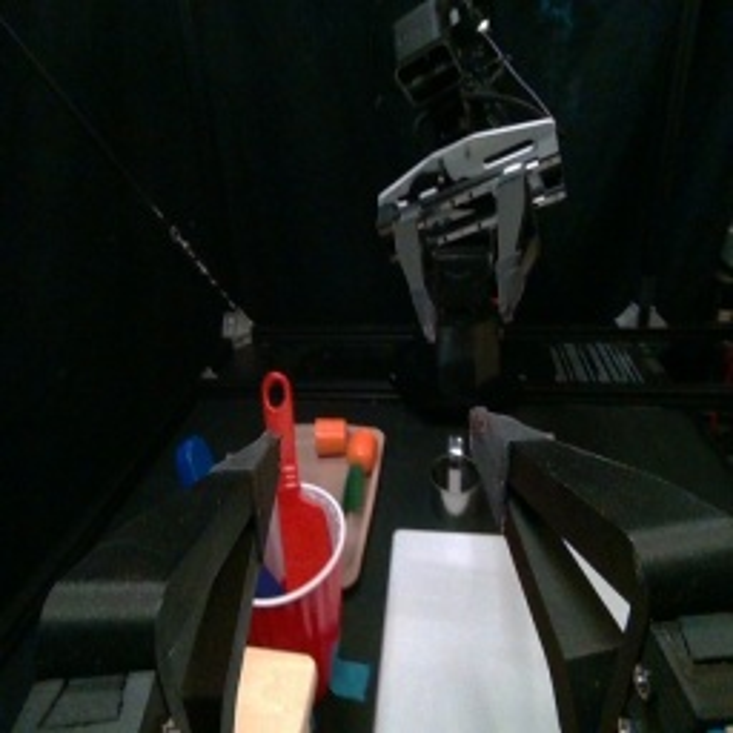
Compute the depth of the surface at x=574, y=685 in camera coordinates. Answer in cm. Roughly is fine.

10 centimetres

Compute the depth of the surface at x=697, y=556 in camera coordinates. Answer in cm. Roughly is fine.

7 centimetres

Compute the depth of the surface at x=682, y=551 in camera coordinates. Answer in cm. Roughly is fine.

7 centimetres

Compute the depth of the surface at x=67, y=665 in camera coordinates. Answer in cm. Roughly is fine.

7 centimetres

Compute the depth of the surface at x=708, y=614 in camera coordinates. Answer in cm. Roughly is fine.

7 centimetres

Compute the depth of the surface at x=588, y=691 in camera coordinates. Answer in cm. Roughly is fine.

10 centimetres

